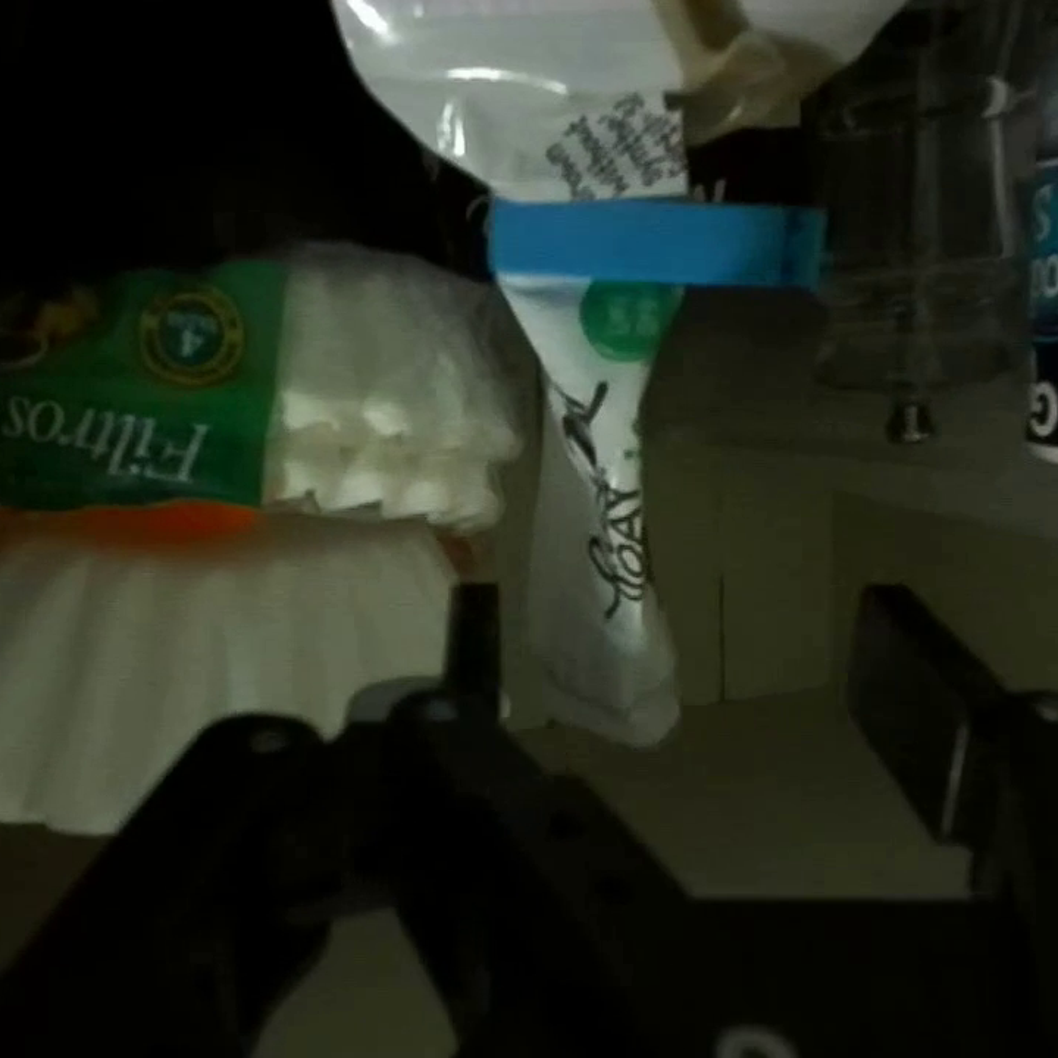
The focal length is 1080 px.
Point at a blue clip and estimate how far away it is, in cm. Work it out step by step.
Pixel: (654, 243)
Edges: (488, 235), (824, 249)
Apparent span = sqrt((824 - 488)^2 + (249 - 235)^2) = 336 px
Actual span: about 6.3 cm
Distance = focal length * actual span / apparent span = 1080 * 6.3 / 336 = 20.2 cm
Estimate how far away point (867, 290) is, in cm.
32.6
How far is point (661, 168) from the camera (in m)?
0.188
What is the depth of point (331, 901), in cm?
11.7
